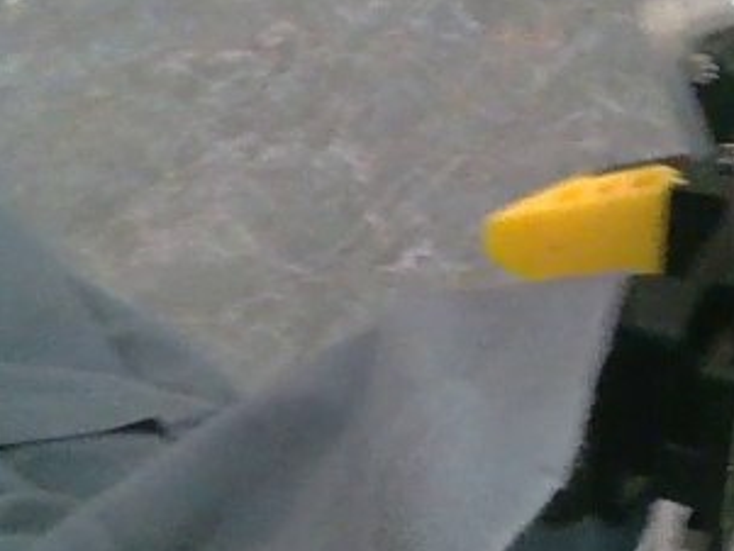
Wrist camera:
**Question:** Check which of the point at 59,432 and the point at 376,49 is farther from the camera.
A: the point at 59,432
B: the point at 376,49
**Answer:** B

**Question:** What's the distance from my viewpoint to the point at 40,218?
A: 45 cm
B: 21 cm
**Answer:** A

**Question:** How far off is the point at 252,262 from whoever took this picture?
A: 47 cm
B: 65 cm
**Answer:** A

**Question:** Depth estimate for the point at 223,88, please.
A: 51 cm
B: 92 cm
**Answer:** A

